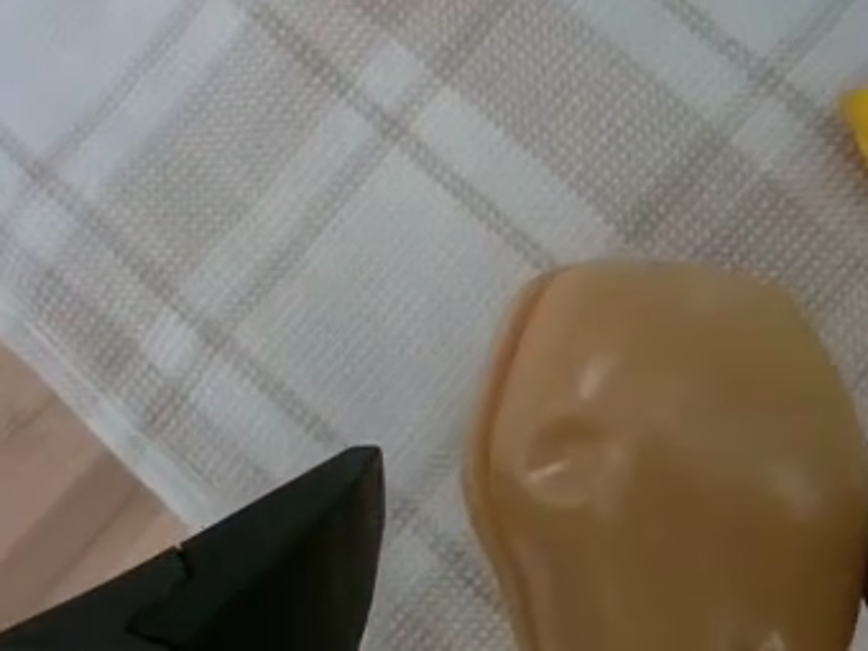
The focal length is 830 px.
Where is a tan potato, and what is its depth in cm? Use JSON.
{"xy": [672, 471], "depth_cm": 8.4}
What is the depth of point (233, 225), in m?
0.115
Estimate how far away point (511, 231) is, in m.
0.113
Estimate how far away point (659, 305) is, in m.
0.092
